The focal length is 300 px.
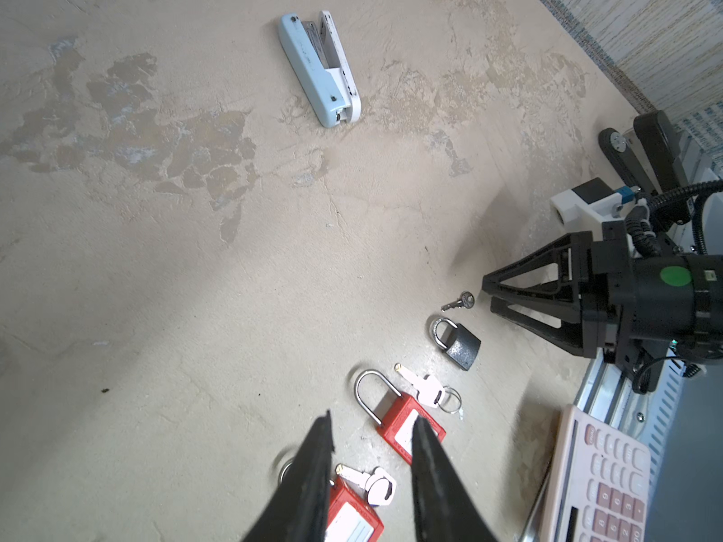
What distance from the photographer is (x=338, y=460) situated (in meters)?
0.253

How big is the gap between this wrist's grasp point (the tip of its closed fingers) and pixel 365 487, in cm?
19.7

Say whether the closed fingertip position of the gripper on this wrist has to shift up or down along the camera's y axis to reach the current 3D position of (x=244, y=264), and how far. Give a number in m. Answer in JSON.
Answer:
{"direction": "up", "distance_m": 0.054}

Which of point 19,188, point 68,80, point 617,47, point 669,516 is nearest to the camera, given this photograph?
point 19,188

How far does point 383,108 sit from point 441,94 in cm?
8.0

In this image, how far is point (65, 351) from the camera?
0.220 meters

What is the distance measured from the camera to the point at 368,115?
1.038 ft

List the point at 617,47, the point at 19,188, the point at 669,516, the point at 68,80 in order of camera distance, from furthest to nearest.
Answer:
the point at 617,47, the point at 669,516, the point at 68,80, the point at 19,188

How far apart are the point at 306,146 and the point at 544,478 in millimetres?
387

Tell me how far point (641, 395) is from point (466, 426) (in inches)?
9.31

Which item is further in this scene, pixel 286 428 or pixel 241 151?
pixel 241 151

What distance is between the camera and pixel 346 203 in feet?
0.961

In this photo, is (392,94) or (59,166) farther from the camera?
(392,94)

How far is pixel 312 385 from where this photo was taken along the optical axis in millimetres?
257

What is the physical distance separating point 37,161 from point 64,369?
0.482 ft

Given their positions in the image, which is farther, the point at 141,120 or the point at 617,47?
the point at 617,47

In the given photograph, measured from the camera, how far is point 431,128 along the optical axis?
0.335 meters

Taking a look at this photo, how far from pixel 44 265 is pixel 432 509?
293mm

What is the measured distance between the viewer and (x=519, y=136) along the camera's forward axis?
1.215ft

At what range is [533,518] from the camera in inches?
11.40

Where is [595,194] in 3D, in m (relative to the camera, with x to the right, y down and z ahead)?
(0.213, -0.065, 0.267)

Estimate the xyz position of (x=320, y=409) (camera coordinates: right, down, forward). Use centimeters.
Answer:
(-3.4, 10.7, 25.6)

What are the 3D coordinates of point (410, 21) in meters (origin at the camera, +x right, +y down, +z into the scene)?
(0.059, -0.280, 0.354)

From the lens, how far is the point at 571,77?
1.374ft

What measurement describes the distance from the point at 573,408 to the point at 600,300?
12.9 cm

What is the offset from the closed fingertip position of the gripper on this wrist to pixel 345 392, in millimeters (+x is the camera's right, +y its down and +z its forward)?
(-16, 49, 168)

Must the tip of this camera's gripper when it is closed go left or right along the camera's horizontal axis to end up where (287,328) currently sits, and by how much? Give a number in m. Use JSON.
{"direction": "left", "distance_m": 0.065}
